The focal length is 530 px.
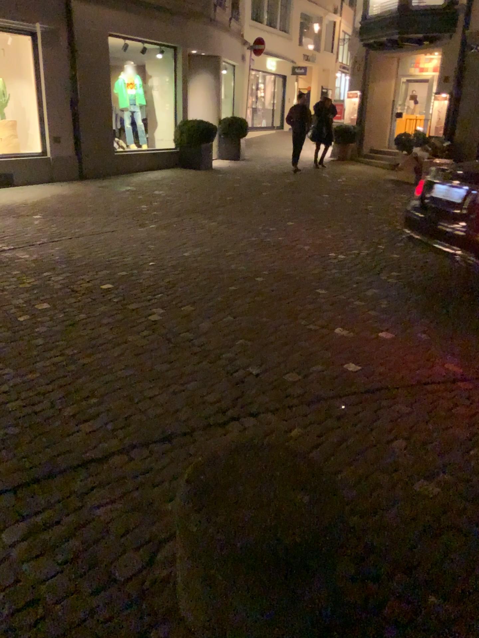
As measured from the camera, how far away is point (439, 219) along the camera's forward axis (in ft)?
14.8

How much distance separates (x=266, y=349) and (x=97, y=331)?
1.16 m

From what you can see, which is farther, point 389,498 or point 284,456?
point 389,498

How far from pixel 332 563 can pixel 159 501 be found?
800mm

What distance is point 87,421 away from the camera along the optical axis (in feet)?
8.45

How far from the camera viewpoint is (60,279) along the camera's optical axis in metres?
4.53

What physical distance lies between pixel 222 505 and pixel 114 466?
950 mm

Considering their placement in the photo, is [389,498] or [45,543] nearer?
[45,543]

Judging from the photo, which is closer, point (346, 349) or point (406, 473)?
point (406, 473)

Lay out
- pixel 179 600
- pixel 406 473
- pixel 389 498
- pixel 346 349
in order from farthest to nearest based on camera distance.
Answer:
pixel 346 349 → pixel 406 473 → pixel 389 498 → pixel 179 600

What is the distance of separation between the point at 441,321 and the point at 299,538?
298 centimetres

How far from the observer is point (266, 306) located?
13.6 ft

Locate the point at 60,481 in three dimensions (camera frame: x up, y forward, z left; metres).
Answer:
(-0.69, 2.16, 0.73)

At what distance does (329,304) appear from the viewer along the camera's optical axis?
4.24 meters

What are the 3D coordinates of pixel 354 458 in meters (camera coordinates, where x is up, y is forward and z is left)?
(-0.66, 2.36, -0.52)

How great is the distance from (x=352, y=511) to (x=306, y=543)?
653 mm

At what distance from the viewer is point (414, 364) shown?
331cm

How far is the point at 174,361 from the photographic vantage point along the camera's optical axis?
3215 mm

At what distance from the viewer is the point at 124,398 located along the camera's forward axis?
2.79 metres

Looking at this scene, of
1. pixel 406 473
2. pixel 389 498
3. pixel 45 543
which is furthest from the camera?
pixel 406 473

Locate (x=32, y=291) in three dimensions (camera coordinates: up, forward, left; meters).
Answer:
(0.16, 4.24, 1.66)

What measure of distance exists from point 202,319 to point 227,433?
4.68ft

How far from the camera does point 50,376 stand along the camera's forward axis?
298cm
